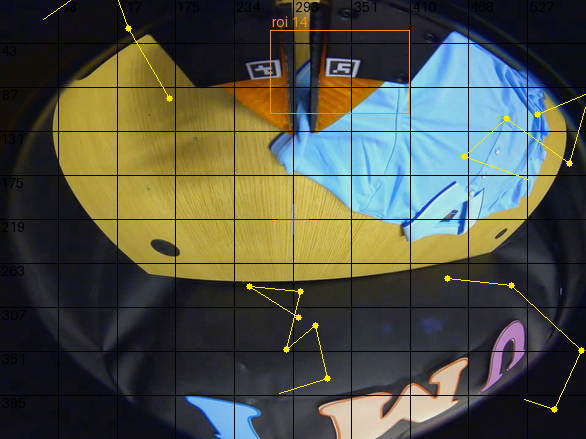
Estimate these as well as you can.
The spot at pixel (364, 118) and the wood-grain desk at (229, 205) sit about 7.3 in from each other.
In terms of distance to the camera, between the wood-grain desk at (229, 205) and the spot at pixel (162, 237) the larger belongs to the spot at pixel (162, 237).
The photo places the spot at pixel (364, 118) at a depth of 5.5 in.
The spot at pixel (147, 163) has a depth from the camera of 6.6 in.
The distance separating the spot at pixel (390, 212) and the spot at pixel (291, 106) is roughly 8.3 in.
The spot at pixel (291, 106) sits 4.0 in from the camera.
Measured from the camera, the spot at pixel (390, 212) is 9.6 in away.
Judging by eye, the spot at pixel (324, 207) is 9.4 in from the camera.
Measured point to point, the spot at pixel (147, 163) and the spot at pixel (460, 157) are 14.8 in apart.
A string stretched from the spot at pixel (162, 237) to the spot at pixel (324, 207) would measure 10.8 in.
